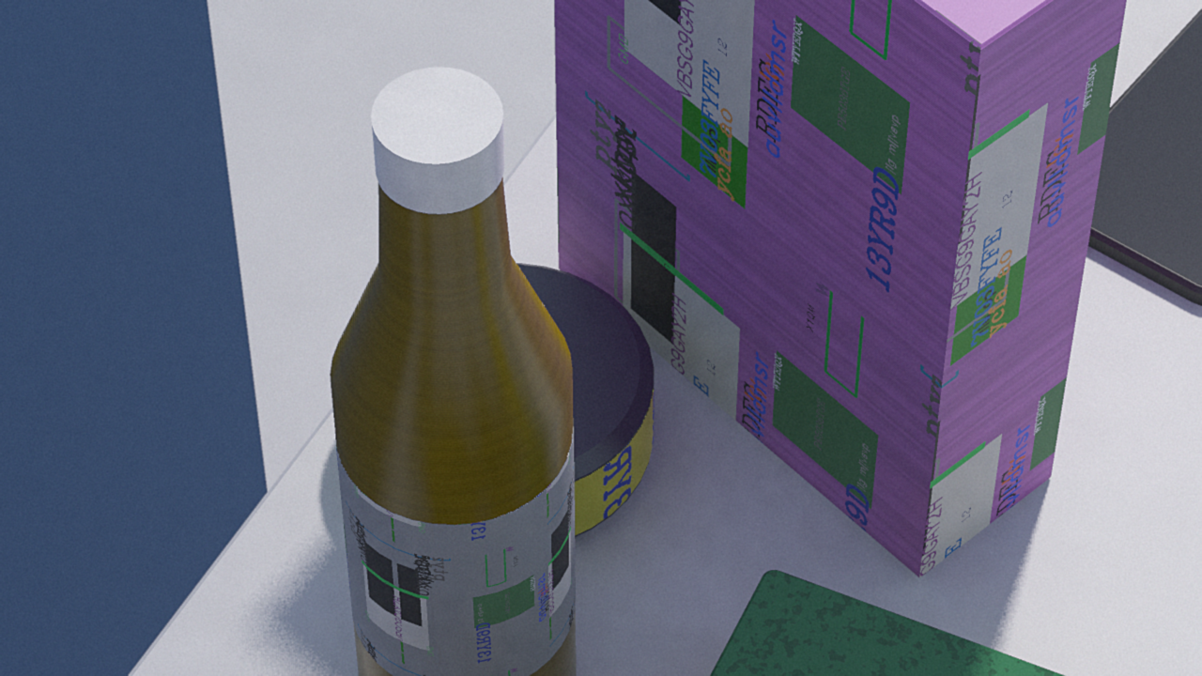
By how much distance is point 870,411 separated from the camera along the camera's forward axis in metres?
0.979

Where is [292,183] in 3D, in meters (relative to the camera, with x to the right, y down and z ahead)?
(-0.179, -0.090, 2.065)

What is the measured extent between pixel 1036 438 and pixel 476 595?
0.190 metres

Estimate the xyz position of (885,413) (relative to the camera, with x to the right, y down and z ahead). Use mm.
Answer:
(78, 21, 974)

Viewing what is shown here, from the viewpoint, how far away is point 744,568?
1013mm

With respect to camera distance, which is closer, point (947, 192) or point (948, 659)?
point (947, 192)

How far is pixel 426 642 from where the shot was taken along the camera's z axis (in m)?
0.921

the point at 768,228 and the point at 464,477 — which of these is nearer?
the point at 464,477

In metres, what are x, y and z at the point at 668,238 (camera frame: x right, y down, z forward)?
(0.019, -0.029, 1.017)

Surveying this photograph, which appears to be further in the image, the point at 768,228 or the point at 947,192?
the point at 768,228

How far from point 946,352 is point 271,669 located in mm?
211

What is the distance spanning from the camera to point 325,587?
3.309 feet

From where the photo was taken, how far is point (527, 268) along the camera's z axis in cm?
103.8

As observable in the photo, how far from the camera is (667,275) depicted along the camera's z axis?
1030mm

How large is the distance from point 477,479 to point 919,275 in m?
0.134

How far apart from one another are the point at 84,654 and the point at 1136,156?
2.517 feet

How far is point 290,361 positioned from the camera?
6.500 ft

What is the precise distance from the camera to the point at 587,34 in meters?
0.989

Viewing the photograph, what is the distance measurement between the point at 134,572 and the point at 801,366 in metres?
0.792

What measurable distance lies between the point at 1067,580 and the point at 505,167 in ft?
3.585

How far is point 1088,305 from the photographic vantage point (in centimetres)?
107.4
